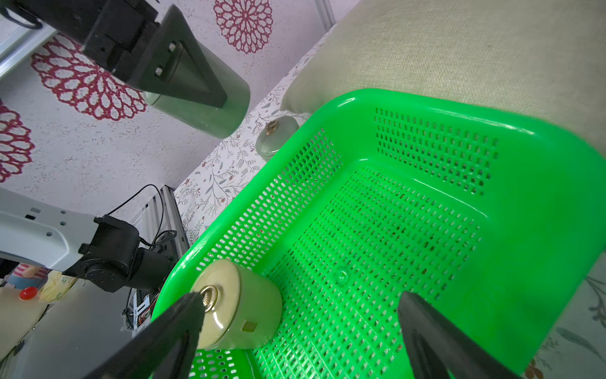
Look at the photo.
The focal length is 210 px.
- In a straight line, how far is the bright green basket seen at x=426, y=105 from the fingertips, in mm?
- 223 mm.
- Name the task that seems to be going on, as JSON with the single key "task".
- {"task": "moving canisters with robot arms into or out of a basket"}
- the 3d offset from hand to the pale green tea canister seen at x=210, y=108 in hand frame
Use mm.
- Left: 95 mm, up: 57 mm and forward: 167 mm.
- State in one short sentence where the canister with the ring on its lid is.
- It is inside the green plastic basket.
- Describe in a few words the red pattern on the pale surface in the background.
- Round, lacy, flower-like medallions
